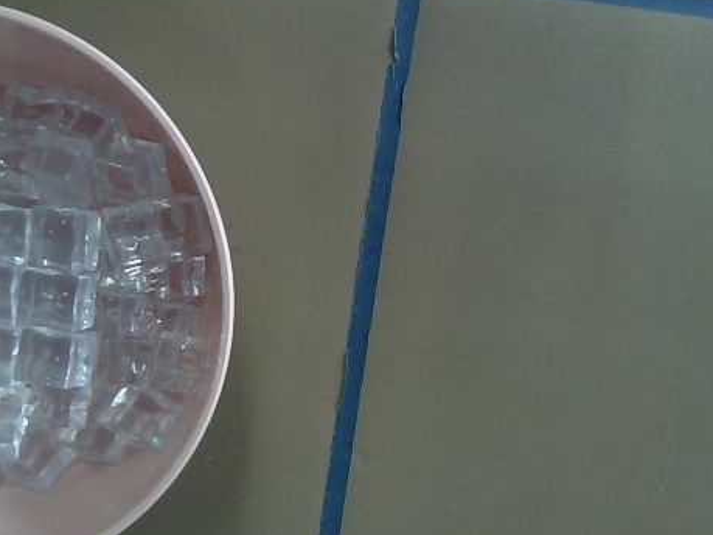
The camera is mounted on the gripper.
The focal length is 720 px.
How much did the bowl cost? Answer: Can't tell from the photo.
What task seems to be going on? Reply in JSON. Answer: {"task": "unclear, possibly handling clear cubes in a bowl", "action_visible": false}
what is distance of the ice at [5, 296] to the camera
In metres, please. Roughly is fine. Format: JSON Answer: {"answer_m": 0.28}
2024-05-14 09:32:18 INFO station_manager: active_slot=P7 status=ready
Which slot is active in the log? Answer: The active slot is P7.
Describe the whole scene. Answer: A pale pink bowl holding many clear, ice-like cubes sits at the left edge, partly cut off. A strip of blue tape runs down the brownish surface, with another bit of blue at the top right. The area to the right of the long strip is mostly empty.
